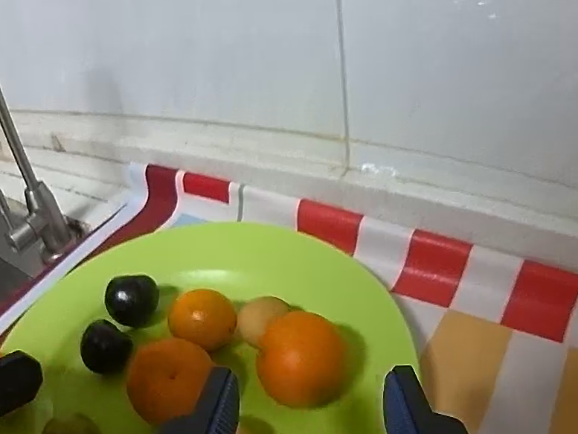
The larger orange at (302, 359): how wide in metres?
Answer:
0.035 meters
From the camera, how far is the larger orange at (302, 359) in metres?
Answer:
0.178 meters
